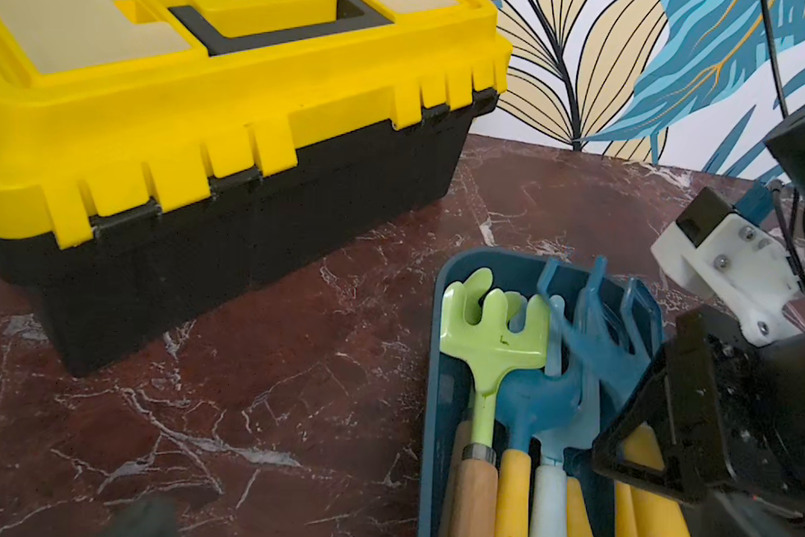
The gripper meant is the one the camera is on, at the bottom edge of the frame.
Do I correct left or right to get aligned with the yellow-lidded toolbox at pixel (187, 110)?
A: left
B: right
A
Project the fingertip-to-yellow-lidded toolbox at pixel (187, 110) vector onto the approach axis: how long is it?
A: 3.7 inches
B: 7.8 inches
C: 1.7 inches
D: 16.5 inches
B
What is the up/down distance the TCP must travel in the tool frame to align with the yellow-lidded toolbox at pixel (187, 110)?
0.2 inches up
